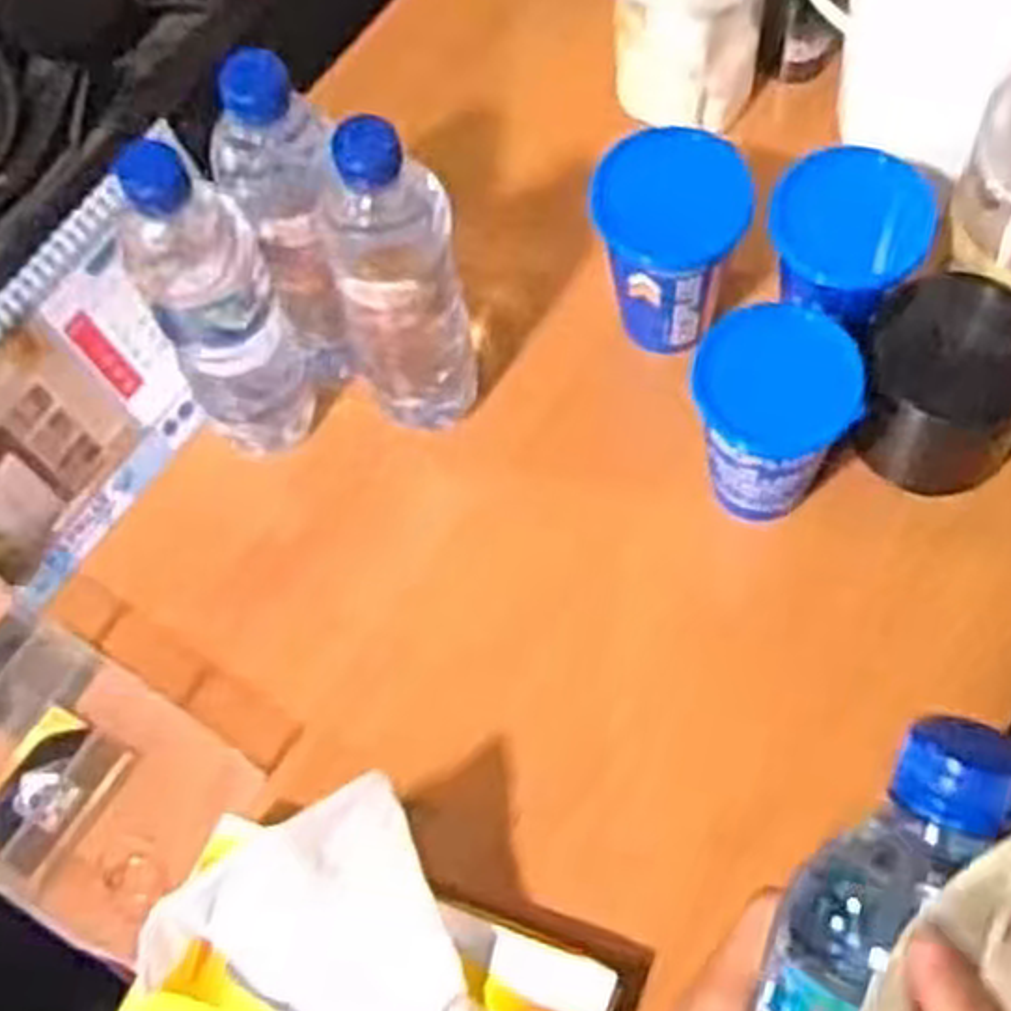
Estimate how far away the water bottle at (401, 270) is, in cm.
79.5
